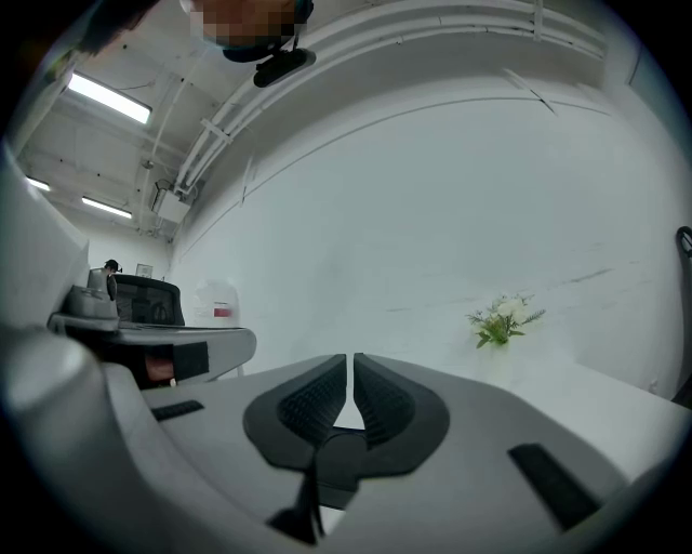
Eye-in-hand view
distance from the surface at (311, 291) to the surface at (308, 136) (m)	1.21
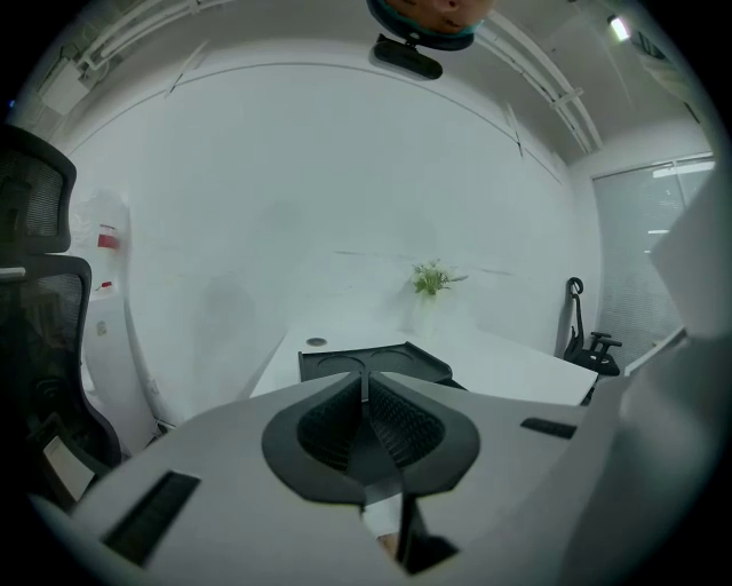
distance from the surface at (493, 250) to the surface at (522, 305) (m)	0.44
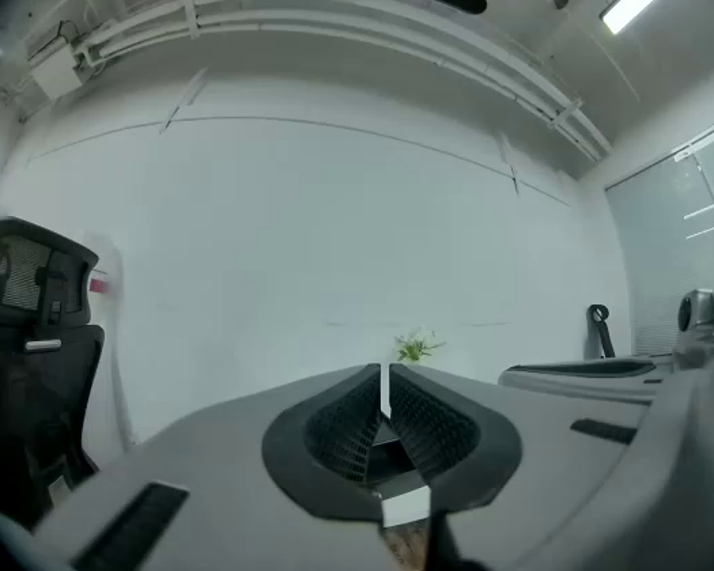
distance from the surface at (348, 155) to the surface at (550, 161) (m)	2.22
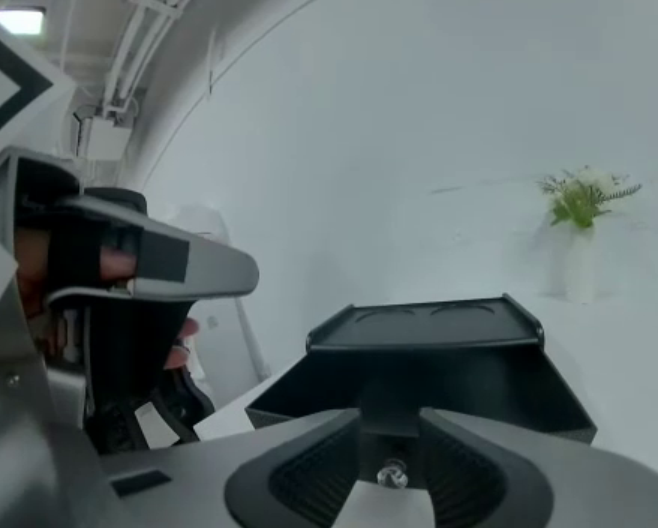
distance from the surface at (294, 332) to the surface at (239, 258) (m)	0.92
